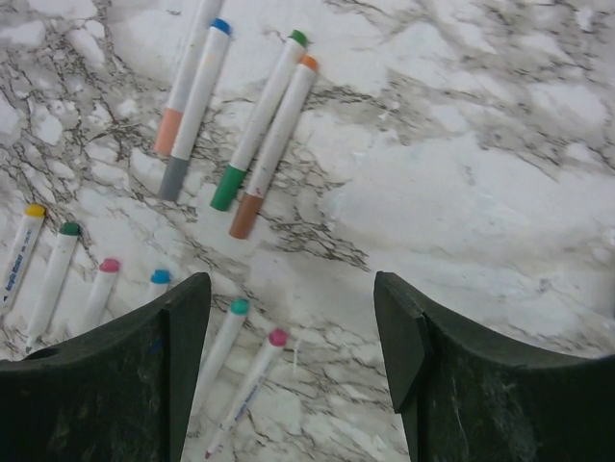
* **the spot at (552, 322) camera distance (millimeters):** 221
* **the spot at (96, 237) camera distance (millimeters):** 282
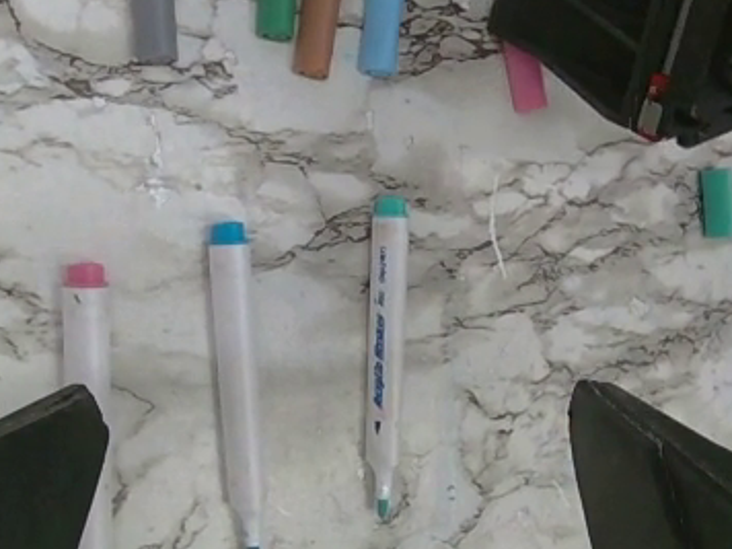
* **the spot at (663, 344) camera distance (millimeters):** 351
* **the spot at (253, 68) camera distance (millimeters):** 261
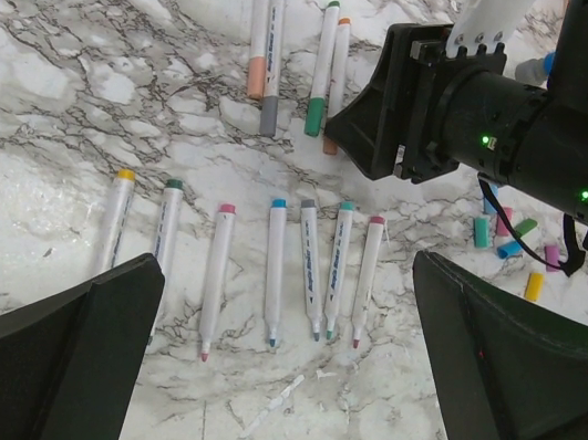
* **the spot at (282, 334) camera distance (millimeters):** 340
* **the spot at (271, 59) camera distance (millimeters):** 338
